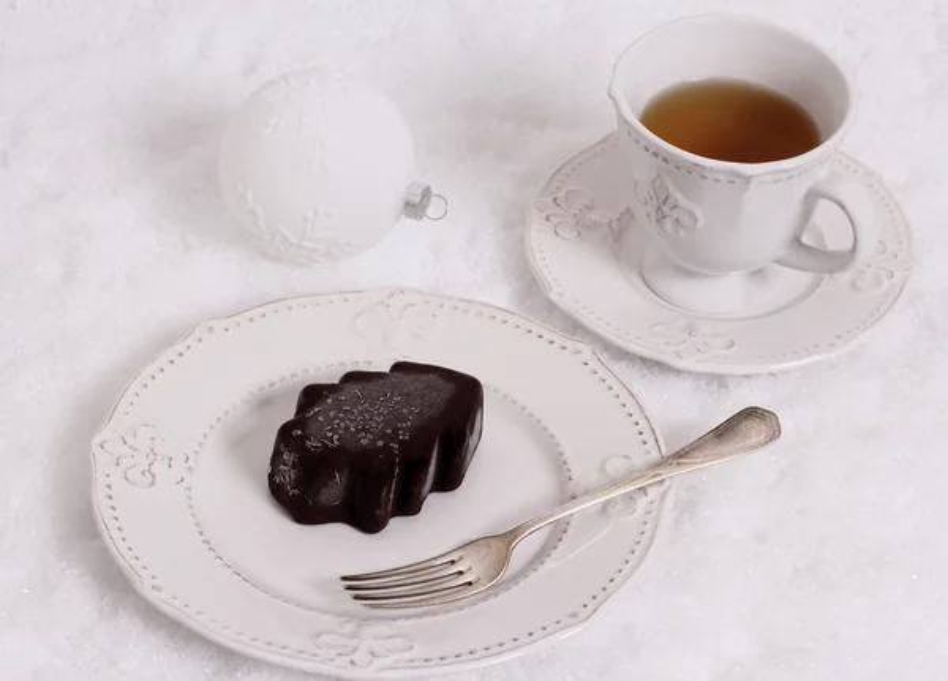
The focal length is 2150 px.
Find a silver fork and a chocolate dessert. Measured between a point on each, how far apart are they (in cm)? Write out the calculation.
Silver fork: pixel (500, 549), depth ≈ 75.3 cm
Chocolate dessert: pixel (376, 444), depth ≈ 76.4 cm
Offset in the image plane ≈ 5.7 cm
Depth offset = 76.4 − 75.3 = 1.1 cm
Distance = √(offset in the image plane² + depth offset²) = √(5.7² + 1.1²) = 5.8 cm
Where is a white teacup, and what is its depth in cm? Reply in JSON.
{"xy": [733, 198], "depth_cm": 81.8}
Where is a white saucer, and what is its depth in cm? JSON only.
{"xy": [684, 340], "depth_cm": 83.9}
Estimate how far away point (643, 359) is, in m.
0.85
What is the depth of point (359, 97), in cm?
86.2
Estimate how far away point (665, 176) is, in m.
0.82
